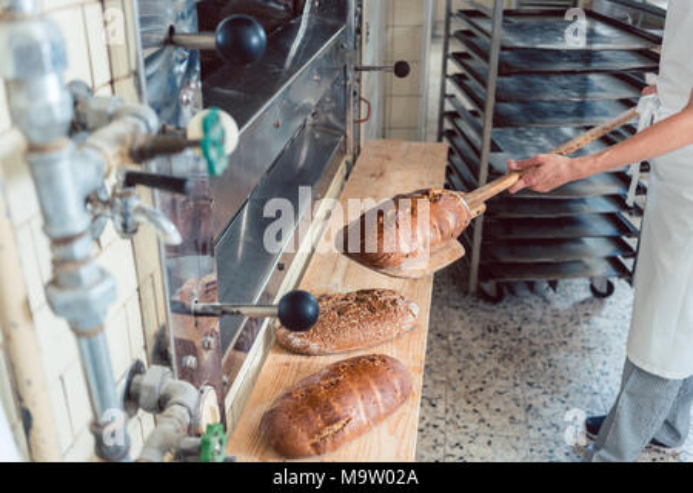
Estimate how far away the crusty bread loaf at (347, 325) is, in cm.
157.2
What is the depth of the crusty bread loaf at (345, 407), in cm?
129.0
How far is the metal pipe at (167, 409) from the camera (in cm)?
94.3
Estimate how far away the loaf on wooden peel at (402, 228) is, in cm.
187.3
